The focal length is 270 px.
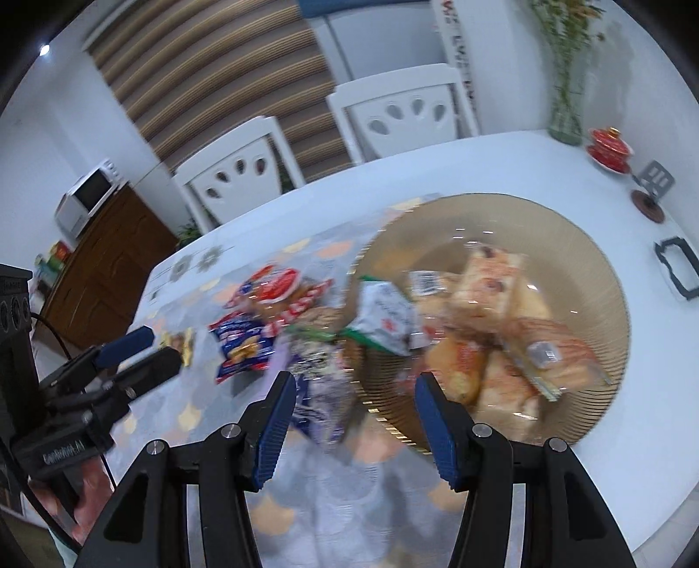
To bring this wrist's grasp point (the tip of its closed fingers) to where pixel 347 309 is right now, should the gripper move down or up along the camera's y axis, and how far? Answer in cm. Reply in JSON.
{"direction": "up", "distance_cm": 3.6}

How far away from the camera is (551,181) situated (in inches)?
13.57

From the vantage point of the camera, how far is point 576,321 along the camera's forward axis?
0.618 ft

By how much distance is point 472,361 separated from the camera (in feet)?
0.658

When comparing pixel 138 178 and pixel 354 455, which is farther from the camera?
pixel 138 178

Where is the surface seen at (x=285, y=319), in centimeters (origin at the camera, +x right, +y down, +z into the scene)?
(-7.2, 1.1, 29.1)

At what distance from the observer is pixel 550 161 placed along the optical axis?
14.67 inches

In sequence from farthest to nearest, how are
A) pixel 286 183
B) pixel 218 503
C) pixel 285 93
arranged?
pixel 285 93
pixel 286 183
pixel 218 503

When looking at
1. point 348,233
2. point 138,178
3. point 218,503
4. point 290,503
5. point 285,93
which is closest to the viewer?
point 218,503

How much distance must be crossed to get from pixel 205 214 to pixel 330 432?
79.3 cm

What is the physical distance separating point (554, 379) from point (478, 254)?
12.8 cm

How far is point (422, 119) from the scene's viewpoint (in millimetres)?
561

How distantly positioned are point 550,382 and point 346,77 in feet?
3.678

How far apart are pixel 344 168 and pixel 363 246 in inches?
61.38

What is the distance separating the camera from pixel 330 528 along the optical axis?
0.637 feet

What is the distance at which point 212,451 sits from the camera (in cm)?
6.4

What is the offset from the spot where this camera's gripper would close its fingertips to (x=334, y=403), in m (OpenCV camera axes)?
(-0.016, 0.046, 0.098)

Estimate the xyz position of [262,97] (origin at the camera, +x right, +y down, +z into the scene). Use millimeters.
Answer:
(-538, -1281, 1183)

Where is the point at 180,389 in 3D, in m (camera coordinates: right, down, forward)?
(-0.267, 0.124, 0.345)

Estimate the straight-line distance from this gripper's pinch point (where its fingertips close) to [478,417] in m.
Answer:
0.108

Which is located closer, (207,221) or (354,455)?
(354,455)

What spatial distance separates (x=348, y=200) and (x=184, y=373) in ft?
1.351

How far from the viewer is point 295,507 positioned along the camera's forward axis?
0.215 m

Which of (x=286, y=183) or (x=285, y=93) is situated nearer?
(x=286, y=183)

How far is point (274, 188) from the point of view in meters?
0.698

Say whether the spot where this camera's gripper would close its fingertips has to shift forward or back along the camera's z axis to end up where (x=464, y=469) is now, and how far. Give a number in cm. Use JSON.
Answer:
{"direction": "back", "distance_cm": 6.7}

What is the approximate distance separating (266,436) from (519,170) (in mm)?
545
